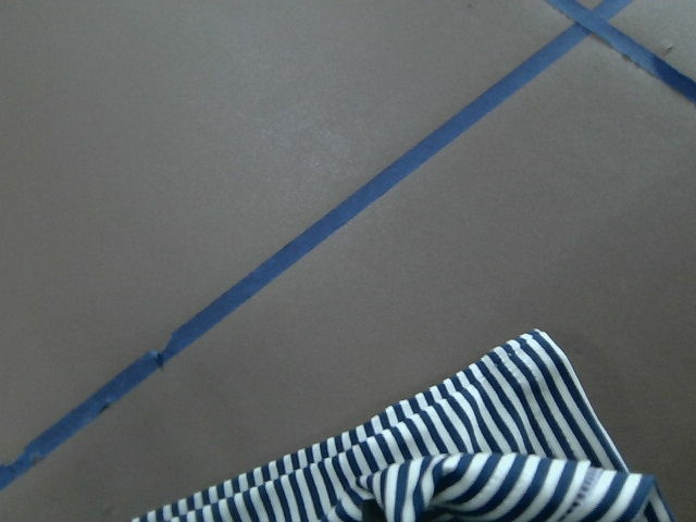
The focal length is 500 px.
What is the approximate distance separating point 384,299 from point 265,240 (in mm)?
64

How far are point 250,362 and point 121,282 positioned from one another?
7.9cm

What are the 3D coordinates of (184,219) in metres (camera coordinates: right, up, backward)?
(-0.082, 0.020, -0.250)

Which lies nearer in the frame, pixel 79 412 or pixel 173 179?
pixel 79 412

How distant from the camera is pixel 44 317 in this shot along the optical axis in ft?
0.793

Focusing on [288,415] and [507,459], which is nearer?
[507,459]

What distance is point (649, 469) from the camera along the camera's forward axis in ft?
0.591

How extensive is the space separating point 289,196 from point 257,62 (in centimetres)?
9.0

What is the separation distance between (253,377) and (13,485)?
4.44 inches

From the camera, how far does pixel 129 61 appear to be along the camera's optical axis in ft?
0.977

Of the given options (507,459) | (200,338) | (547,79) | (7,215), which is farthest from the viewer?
(7,215)

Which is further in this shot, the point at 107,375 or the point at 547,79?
the point at 547,79

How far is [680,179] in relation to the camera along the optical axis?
0.714 ft

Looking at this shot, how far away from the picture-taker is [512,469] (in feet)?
0.534

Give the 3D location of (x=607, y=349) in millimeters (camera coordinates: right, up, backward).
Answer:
(101, -35, -197)

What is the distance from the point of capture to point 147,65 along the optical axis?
294 millimetres

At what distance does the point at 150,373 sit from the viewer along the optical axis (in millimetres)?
222

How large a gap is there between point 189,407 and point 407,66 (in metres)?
0.197

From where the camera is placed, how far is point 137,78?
0.956 feet

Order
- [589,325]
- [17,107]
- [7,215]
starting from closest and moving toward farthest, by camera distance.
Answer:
[589,325], [7,215], [17,107]

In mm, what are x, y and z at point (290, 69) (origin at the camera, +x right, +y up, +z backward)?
(-32, 104, -276)

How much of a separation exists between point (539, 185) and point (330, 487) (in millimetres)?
156

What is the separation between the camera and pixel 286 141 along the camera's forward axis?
10.15 inches
